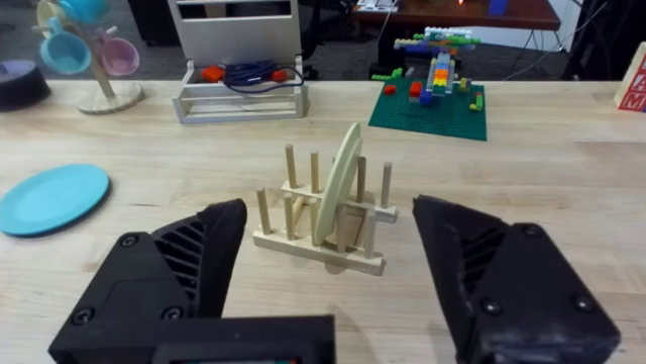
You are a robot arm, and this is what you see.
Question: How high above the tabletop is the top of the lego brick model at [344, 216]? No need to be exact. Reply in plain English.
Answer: Measured up from the tabletop, the highest point of the lego brick model at [344, 216] is at 114 mm.

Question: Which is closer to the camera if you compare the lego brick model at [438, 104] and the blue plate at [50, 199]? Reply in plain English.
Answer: The nearer to the camera, of the lego brick model at [438, 104] and the blue plate at [50, 199], is the blue plate.

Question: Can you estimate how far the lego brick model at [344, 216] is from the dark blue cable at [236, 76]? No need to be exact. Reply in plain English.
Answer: Measured in 3D, the distance from the dark blue cable at [236, 76] to the lego brick model at [344, 216] is 334 mm.

